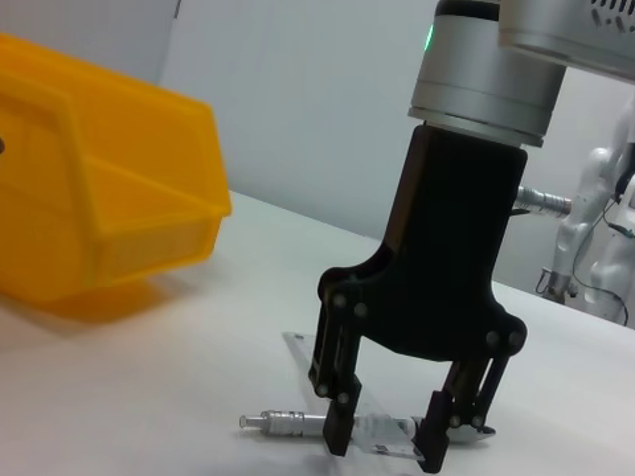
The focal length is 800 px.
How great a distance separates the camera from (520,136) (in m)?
0.30

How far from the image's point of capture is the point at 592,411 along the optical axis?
539mm

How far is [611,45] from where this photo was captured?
26.0 cm

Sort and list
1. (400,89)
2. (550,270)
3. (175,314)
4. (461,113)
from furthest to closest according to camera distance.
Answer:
(550,270) > (400,89) > (175,314) > (461,113)

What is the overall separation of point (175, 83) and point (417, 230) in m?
0.64

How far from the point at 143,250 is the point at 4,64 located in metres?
0.22

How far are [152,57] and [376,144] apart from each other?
26.2 cm

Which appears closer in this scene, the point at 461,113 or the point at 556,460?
the point at 461,113

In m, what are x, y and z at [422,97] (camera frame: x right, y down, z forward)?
(0.039, -0.053, 0.304)

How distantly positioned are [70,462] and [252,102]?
0.61 meters

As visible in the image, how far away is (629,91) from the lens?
2334 mm

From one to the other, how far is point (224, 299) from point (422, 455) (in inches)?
8.13

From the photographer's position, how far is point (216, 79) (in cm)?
88.4

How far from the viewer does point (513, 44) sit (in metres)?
0.27

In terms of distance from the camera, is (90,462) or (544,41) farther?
(90,462)

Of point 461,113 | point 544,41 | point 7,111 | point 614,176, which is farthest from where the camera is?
point 614,176

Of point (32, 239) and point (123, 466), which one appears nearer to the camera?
point (123, 466)

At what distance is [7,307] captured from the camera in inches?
16.88

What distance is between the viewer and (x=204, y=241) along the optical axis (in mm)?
503

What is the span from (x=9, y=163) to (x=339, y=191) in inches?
19.37

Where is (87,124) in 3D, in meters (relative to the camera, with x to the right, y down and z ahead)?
(-0.156, -0.077, 0.542)

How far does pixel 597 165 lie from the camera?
7.335 ft

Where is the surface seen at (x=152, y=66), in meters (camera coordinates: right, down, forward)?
(-0.181, -0.189, 0.877)
